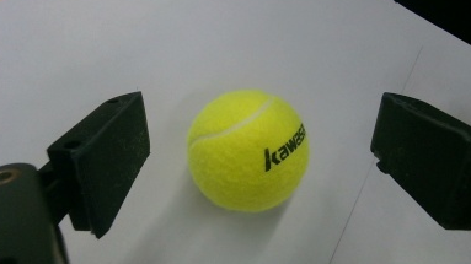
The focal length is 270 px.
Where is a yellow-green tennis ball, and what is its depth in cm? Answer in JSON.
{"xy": [247, 150], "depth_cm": 11.7}
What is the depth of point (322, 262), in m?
0.161
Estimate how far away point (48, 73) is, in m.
0.181
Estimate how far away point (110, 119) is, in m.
0.076
